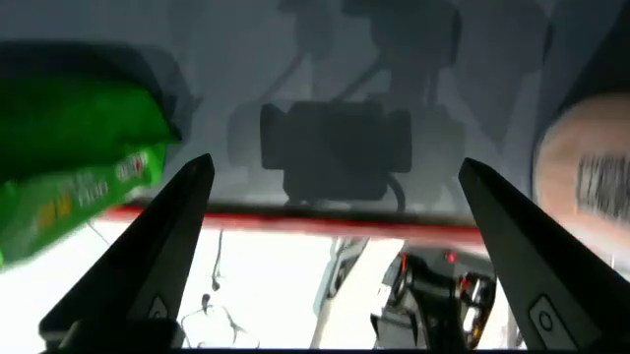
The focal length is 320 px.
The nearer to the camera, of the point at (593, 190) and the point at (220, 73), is the point at (593, 190).
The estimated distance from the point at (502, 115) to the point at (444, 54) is 4.5 cm.
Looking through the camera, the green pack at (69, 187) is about 12.5 cm away.
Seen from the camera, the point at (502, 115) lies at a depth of 17.3 cm.
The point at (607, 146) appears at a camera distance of 12.8 cm.
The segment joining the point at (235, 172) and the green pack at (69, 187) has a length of 7.9 cm.
